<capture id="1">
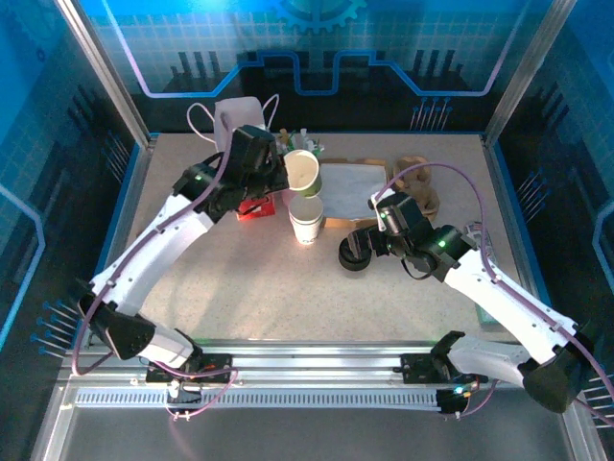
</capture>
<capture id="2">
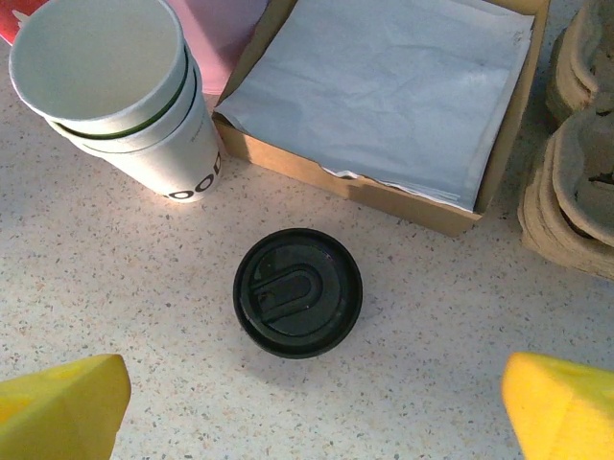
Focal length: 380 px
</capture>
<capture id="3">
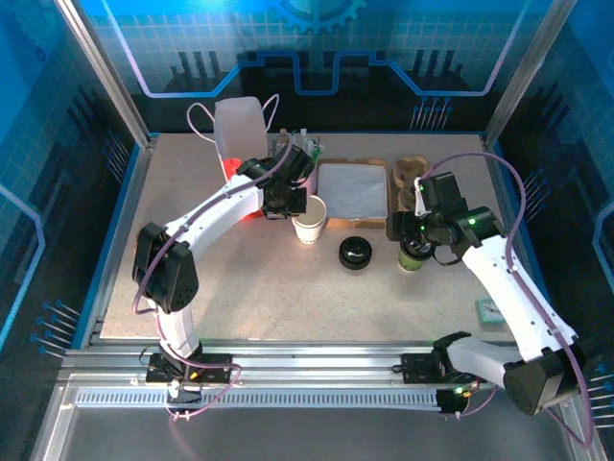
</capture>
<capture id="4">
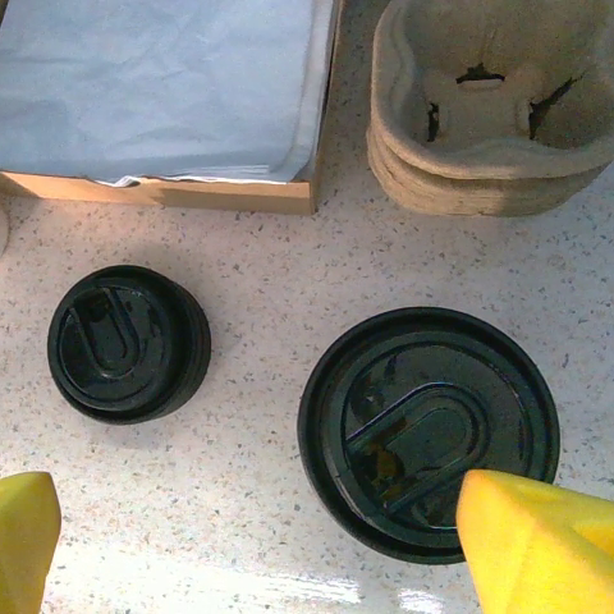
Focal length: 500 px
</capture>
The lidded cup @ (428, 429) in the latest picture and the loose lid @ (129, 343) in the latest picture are 6.3in apart.
